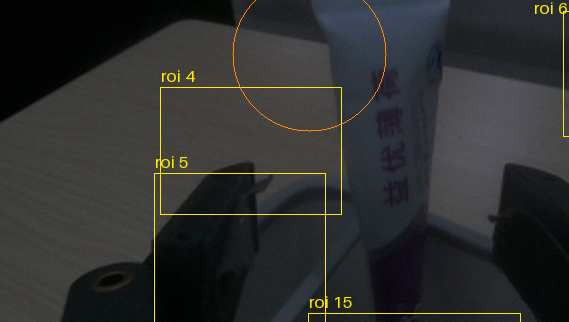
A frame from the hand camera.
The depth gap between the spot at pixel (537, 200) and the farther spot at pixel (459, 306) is 3 inches.
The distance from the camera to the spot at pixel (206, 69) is 19 inches.
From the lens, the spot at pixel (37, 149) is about 16 inches away.
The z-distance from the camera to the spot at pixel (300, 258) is 7 inches.
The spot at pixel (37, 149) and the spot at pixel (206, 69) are 7 inches apart.
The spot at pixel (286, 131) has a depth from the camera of 15 inches.
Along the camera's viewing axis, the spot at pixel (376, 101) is 4 inches out.
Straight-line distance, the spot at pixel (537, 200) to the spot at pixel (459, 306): 4 inches.
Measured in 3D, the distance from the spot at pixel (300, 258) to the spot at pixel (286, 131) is 9 inches.
